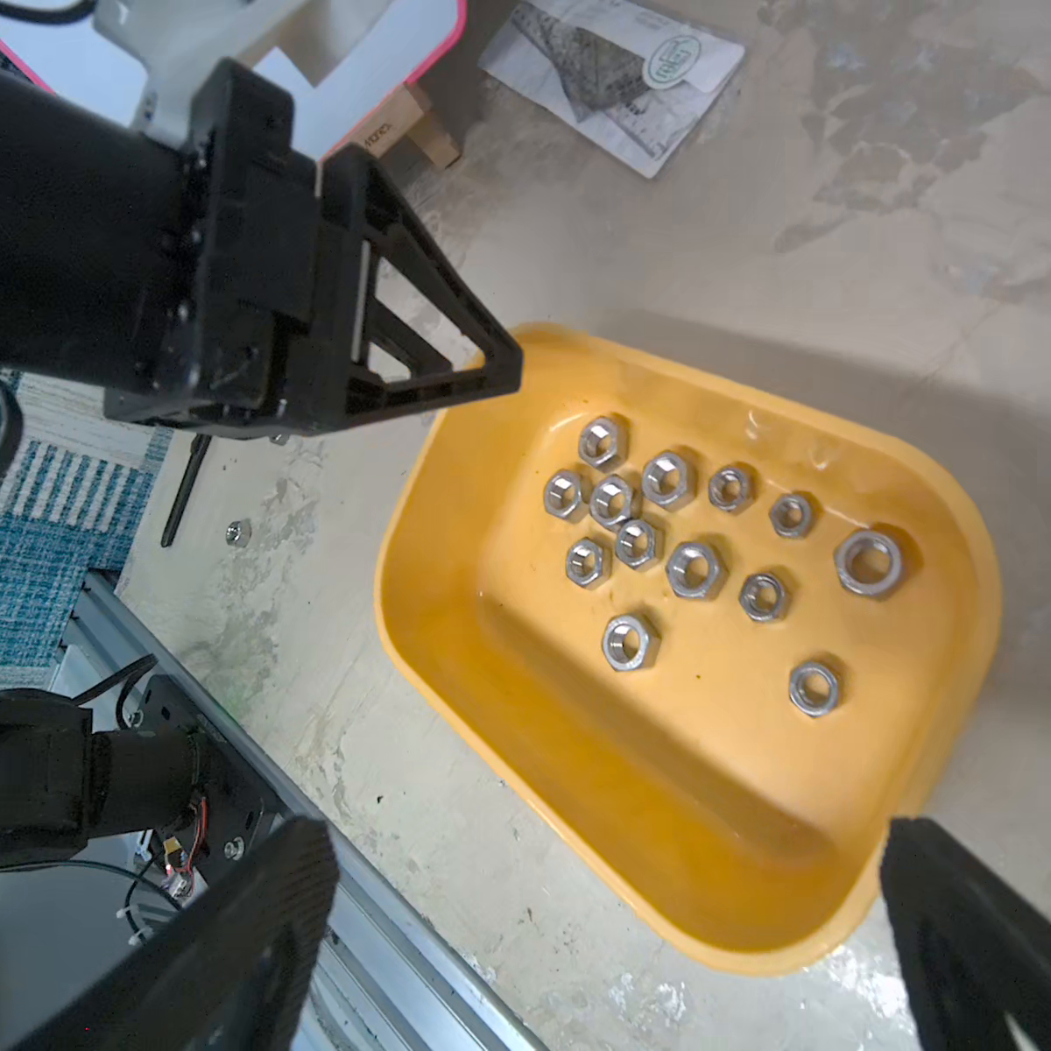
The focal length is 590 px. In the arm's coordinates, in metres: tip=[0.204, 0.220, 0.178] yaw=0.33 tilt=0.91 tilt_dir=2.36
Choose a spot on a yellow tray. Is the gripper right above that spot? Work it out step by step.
Yellow tray: pixel (724, 804)
Going straight down, the gripper lands at: (818, 785)
Error right in the picture ≈ -0.039 m
Error up in the picture ≈ -0.008 m
Picture right, in the arm's axes = (cos(yaw), sin(yaw)) = (cos(0.33), sin(0.33)) = (0.946, 0.324)
Picture up, in the arm's axes = (-sin(yaw), cos(yaw)) = (-0.324, 0.946)
Move = error right * picture right + error up * picture up = -0.039 * (0.946, 0.324) + (-0.008) * (-0.324, 0.946) = (-0.034, -0.020) m
New position = tip + move = (0.204, 0.220) + (-0.034, -0.020) = (0.170, 0.200) m
Length of the move = sqrt((-0.034)^2 + (-0.020)^2) = 0.039 m
Lined up (within 0.02 m)? 0.039 >= 0.02, so no
